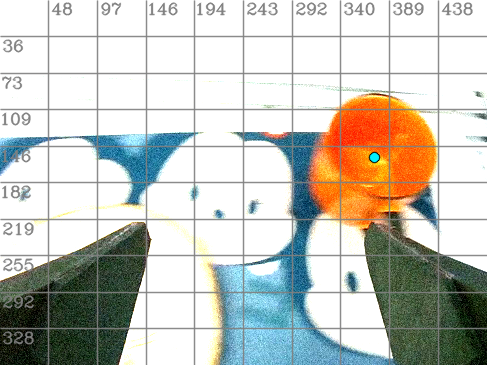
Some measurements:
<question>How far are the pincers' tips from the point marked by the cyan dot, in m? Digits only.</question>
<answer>0.232</answer>
